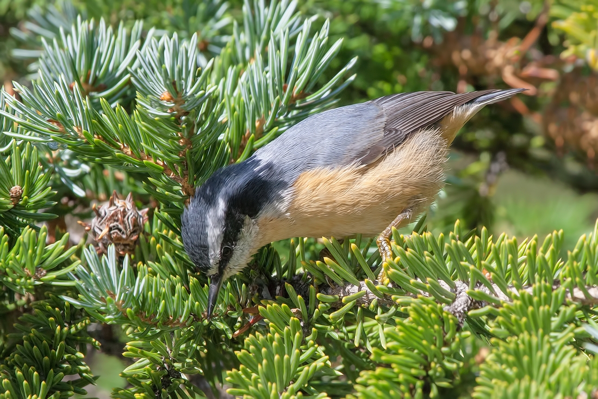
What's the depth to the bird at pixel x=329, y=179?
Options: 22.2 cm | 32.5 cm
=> 22.2 cm
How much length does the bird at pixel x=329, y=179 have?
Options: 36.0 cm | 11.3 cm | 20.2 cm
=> 11.3 cm
